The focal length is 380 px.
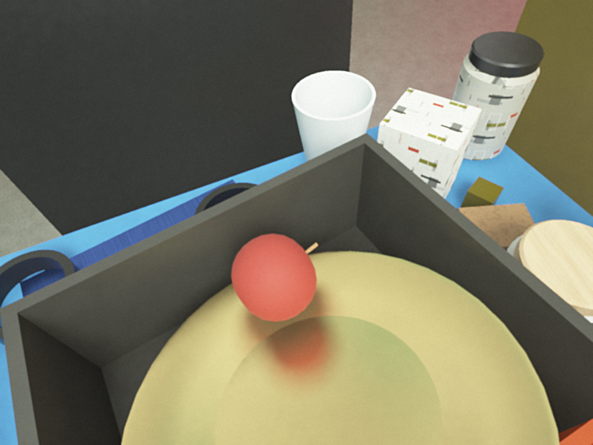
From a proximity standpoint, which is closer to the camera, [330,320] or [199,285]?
[330,320]

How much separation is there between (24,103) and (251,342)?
0.589 metres

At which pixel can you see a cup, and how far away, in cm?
(331, 103), 44.9 cm

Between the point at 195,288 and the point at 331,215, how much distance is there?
0.145 meters

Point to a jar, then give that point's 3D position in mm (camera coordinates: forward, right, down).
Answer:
(497, 87), at (387, 203, -137)

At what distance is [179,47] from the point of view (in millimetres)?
646

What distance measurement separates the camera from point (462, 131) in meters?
0.346

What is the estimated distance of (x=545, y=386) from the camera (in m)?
0.266

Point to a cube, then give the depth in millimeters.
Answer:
[482, 193], 403 millimeters

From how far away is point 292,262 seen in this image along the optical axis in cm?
25.1

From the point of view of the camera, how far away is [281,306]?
250mm

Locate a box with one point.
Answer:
[429, 136]

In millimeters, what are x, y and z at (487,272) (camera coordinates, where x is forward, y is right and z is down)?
(265, 132, 35)

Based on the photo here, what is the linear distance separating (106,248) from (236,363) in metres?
0.239

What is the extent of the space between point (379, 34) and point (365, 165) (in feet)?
7.542

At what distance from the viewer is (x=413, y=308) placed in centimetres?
26.6

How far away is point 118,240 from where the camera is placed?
0.429m

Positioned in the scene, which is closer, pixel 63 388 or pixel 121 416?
pixel 63 388

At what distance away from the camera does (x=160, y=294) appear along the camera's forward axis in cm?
31.5

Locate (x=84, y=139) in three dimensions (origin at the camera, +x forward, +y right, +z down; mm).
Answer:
(694, -385, -150)

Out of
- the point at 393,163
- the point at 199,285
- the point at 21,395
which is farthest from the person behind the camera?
the point at 199,285
